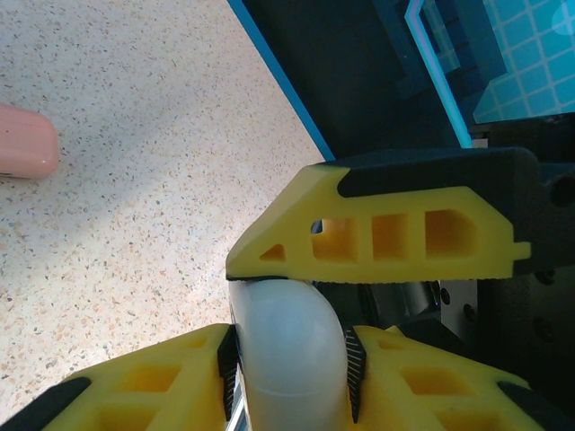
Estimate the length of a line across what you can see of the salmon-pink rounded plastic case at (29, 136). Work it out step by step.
Physical span ≈ 4.3 cm
Edges: (29, 110), (29, 178)
Span in pixels = 178 − 110 = 68 px
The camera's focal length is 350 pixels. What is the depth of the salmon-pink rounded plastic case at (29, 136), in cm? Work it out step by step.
Distance from the camera = focal length × physical span ÷ span in pixels = 350 × 4.3 ÷ 68 = 22.1 cm
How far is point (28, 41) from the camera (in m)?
0.252
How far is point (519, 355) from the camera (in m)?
0.099
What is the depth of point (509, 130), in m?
0.097
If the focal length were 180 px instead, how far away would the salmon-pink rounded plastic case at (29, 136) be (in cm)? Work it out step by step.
Distance from the camera = focal length × physical span ÷ span in pixels = 180 × 4.3 ÷ 68 = 11.4 cm
